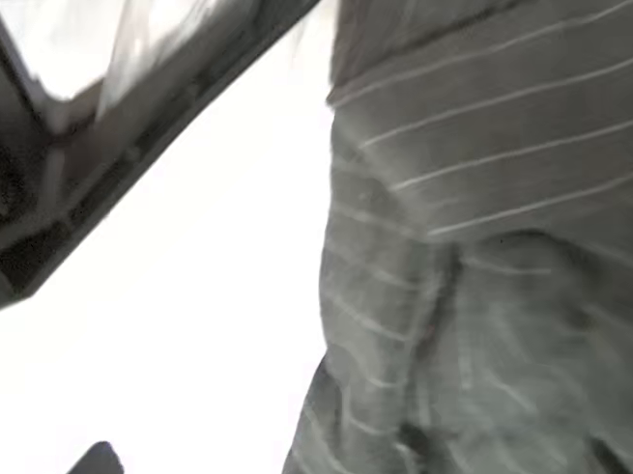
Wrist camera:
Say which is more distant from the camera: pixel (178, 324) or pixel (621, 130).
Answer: pixel (178, 324)
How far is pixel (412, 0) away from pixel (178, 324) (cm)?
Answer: 15.2 cm
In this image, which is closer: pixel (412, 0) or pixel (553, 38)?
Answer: pixel (553, 38)
